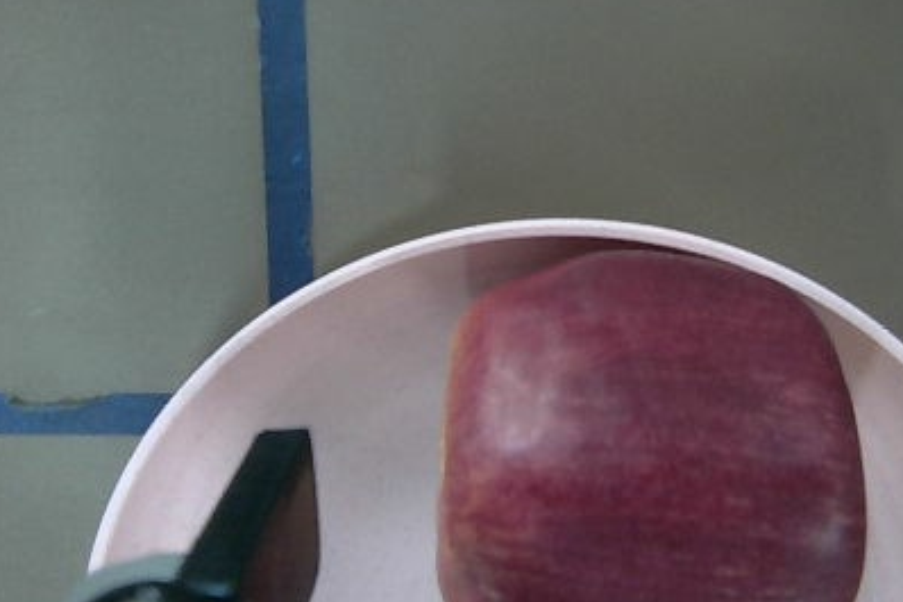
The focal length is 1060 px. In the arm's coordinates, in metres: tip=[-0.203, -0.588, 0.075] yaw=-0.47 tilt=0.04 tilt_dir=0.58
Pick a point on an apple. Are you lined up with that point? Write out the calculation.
Apple: at (652, 469)
Going straight down, the gripper lands at: (625, 460)
Gap right in the image ~ 0.003 m
Gap up in the image ~ 0.001 m
Image right, in the arm's axes = (cos(yaw), sin(yaw)) = (cos(-0.47), sin(-0.47)) = (0.892, -0.453)
Image up, in the arm's axes = (-sin(yaw), cos(yaw)) = (0.453, 0.892)
Move = gap right * image right + gap up * image up = 0.003 * (0.892, -0.453) + 0.001 * (0.453, 0.892) = (0.003, 0.000) m
New position = tip + move = (-0.203, -0.588) + (0.003, 0.000) = (-0.200, -0.588) m
Length of the move = sqrt(0.003**2 + 0.000**2) = 0.003 m
Lined up (within 0.02 m)? 0.003 < 0.02, so yes
